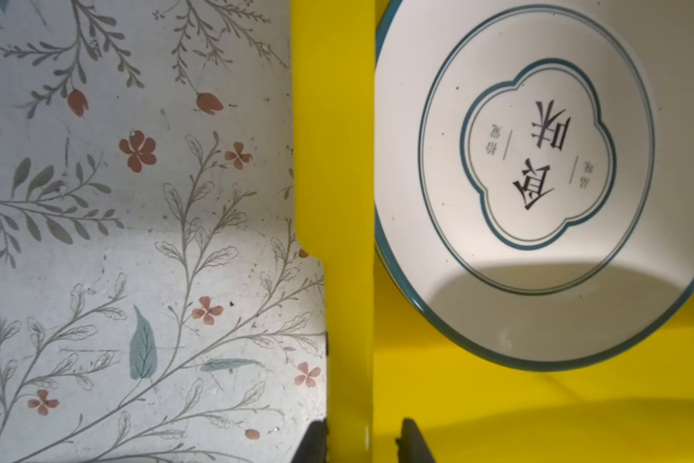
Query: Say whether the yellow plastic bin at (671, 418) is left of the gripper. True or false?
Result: False.
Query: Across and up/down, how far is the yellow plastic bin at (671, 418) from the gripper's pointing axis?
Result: Right by 0.123 m, down by 0.027 m.
